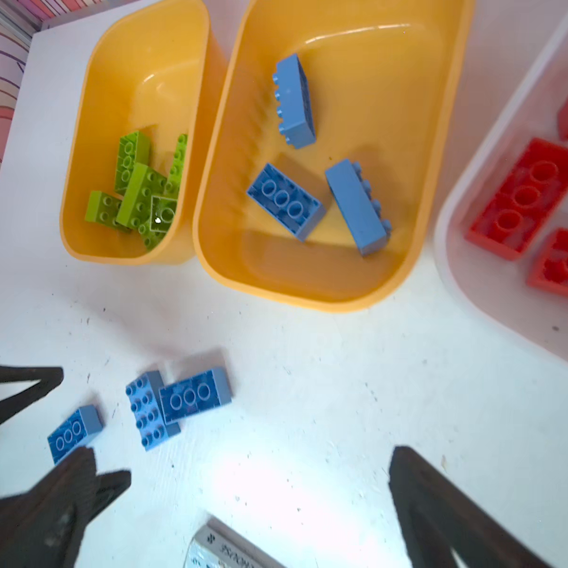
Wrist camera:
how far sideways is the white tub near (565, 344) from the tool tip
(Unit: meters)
Right by 0.201 meters.

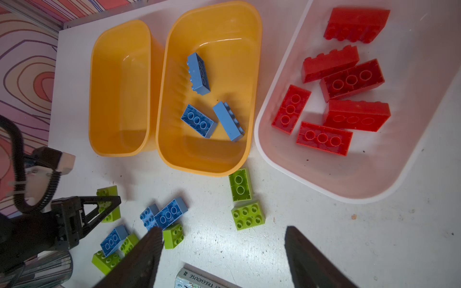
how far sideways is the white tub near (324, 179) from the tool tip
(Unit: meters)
Right by 0.157 meters.

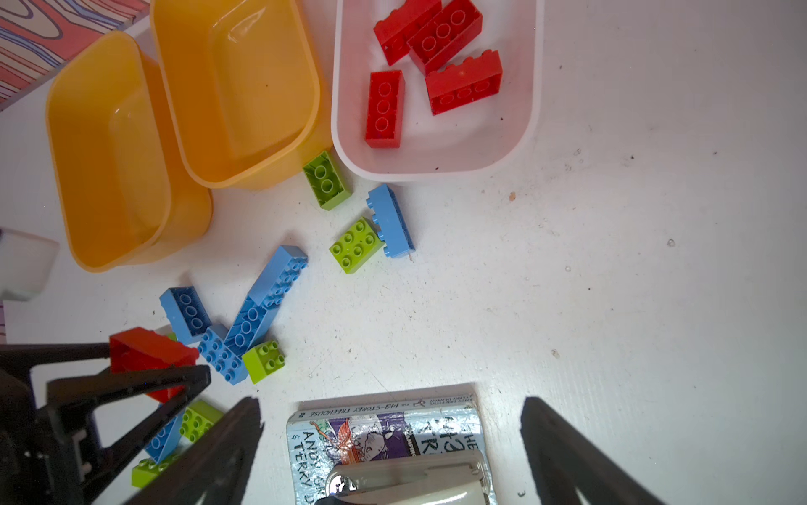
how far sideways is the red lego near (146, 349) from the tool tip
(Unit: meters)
Left by 0.166 meters.

